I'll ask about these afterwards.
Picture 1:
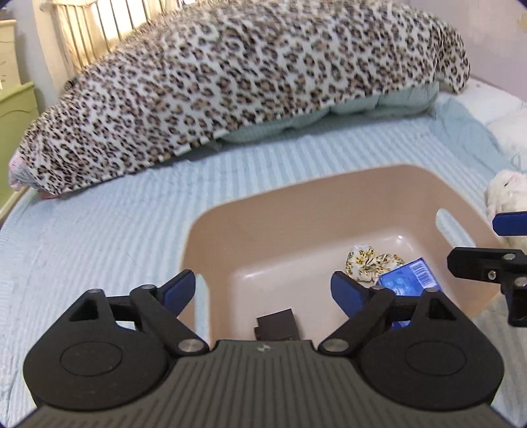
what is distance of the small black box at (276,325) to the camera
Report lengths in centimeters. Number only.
24.1
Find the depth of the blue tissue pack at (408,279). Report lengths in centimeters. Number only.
22.8
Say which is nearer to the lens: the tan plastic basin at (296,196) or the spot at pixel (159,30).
tan plastic basin at (296,196)
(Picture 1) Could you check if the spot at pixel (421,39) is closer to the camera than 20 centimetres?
no
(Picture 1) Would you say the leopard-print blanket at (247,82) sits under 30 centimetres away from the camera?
no
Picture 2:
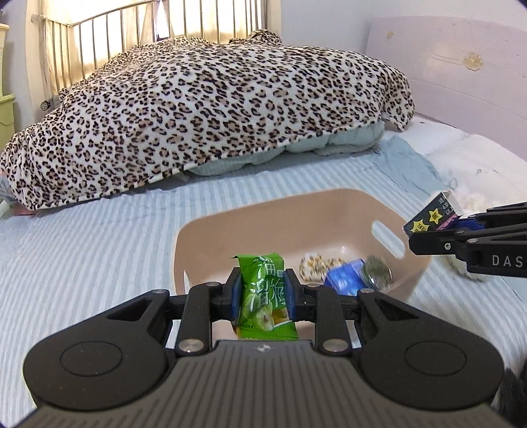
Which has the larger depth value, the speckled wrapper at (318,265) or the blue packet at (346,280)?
speckled wrapper
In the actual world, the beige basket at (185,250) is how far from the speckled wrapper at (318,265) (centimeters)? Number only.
20.2
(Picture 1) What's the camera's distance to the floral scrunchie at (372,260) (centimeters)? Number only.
28.4
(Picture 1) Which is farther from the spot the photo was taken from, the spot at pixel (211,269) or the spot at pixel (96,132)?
spot at pixel (96,132)
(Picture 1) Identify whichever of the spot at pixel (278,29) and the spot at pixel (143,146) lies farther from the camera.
spot at pixel (143,146)
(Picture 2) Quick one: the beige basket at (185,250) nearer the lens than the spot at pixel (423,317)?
no
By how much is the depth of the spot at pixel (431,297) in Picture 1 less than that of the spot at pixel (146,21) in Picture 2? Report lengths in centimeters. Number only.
113.3
